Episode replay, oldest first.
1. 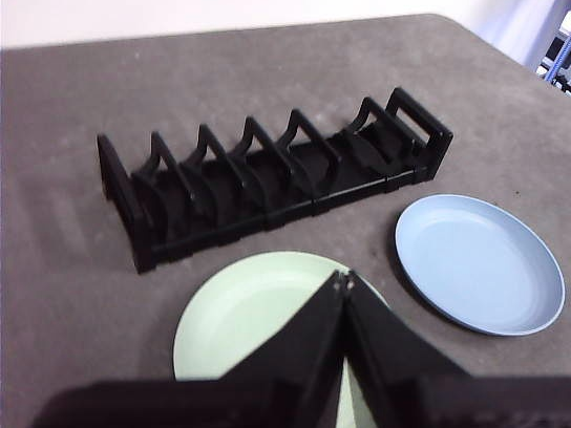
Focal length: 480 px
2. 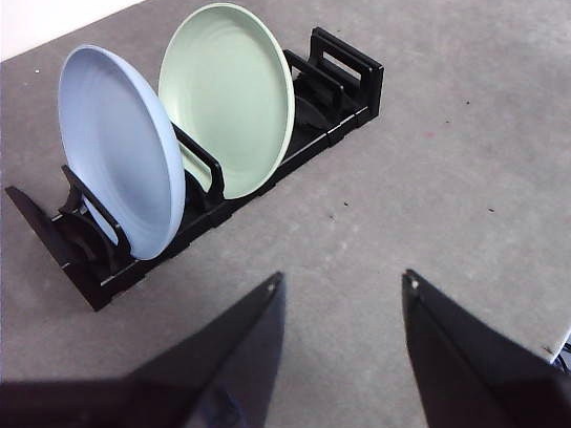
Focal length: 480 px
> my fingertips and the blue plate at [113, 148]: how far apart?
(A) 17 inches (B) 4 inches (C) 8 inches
(A)
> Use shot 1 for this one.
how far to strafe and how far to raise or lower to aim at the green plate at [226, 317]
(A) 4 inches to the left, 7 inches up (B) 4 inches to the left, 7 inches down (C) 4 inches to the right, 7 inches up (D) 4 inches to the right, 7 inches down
(B)
